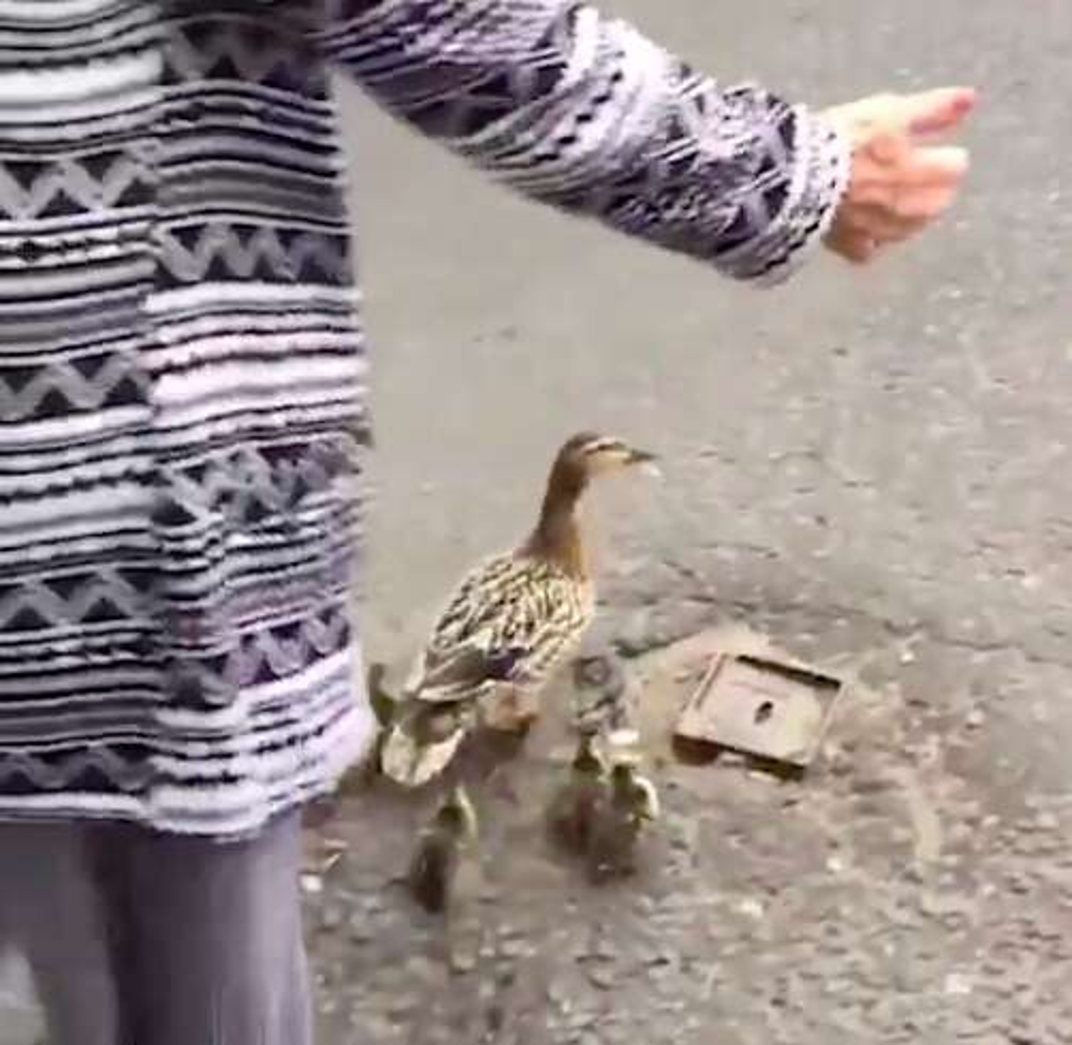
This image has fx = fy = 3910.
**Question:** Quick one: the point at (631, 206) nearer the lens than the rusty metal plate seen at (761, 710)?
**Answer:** yes

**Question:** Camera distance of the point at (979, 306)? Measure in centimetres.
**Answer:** roughly 571.3 centimetres

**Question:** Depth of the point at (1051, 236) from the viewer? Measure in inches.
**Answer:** roughly 232.1 inches

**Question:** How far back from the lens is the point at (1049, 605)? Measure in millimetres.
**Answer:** roughly 5034 millimetres

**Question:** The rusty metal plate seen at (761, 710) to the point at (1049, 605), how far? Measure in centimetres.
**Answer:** roughly 44.8 centimetres

